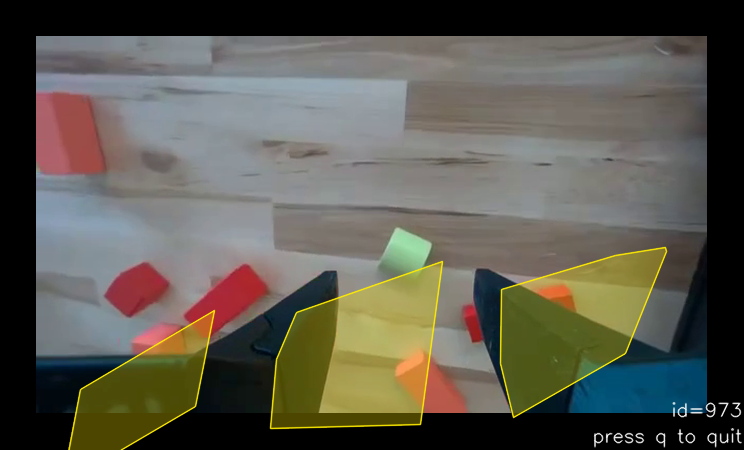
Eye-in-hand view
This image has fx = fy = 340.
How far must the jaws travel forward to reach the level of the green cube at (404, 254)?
Estimated 0.134 meters.
